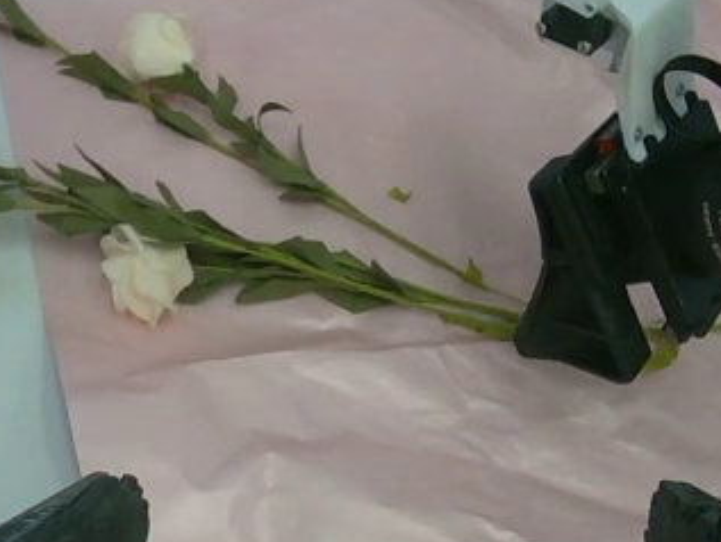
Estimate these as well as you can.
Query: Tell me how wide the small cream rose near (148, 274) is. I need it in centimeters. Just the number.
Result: 3.7
